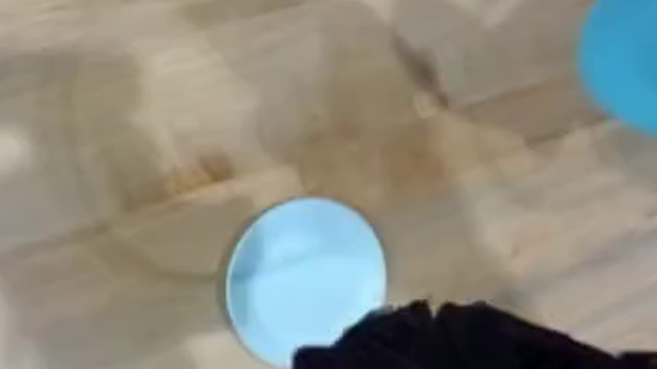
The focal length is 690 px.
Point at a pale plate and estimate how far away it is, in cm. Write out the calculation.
Pixel: (305, 275)
Edges: (230, 325), (370, 224)
Span in the image = sqrt((370 - 230)^2 + (325 - 224)^2) = 173 px
Actual span ≈ 11.7 cm
Depth = focal length * actual span / span in the image = 690 * 11.7 / 173 = 46.7 cm
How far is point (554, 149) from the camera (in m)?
0.520
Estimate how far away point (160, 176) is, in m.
0.416
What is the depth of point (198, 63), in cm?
41.3
